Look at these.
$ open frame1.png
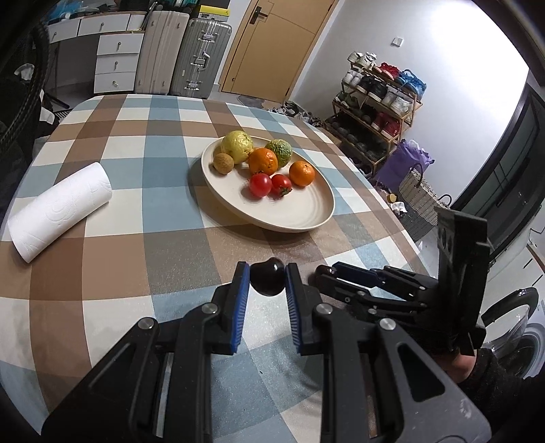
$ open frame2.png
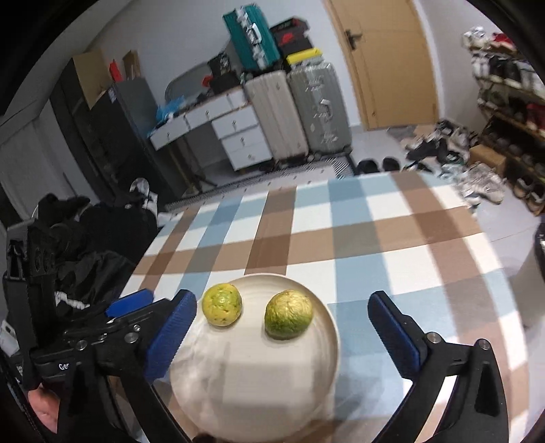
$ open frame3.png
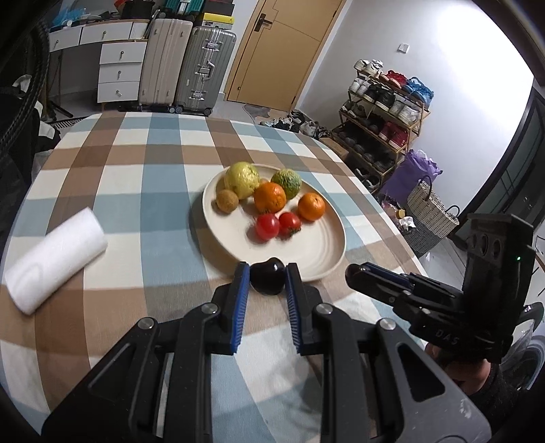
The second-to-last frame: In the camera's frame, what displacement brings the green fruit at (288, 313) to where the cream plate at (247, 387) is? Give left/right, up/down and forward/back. 4.2 cm left, 8.3 cm down, 1.4 cm back
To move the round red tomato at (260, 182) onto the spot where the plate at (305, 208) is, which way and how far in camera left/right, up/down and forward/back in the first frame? 6.4 cm right, 3.1 cm down, 4.2 cm forward
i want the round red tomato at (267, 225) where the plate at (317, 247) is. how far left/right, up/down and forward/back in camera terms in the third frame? 6.7 cm right, 3.3 cm down, 3.8 cm forward
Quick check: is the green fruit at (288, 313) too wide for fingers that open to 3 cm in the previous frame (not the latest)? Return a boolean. true
